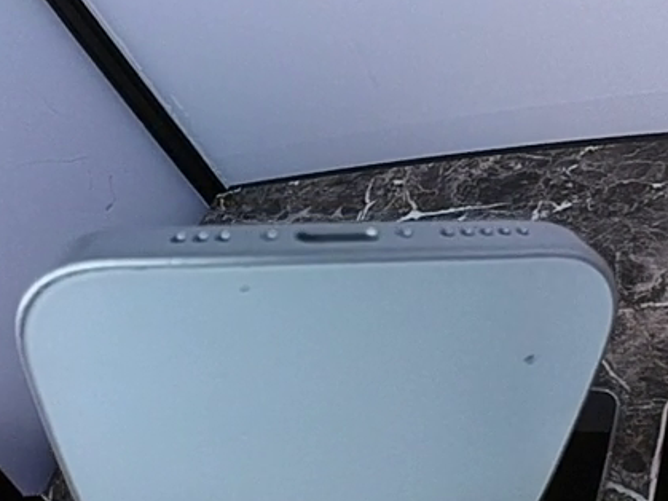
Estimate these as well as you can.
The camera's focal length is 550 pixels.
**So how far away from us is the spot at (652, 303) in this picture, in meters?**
0.381 m

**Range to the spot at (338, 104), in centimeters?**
66.2 cm

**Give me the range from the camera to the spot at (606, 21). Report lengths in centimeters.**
45.2 cm

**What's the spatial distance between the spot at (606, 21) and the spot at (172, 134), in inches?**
24.4 in

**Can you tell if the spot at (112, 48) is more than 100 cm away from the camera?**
No

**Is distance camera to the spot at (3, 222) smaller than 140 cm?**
Yes

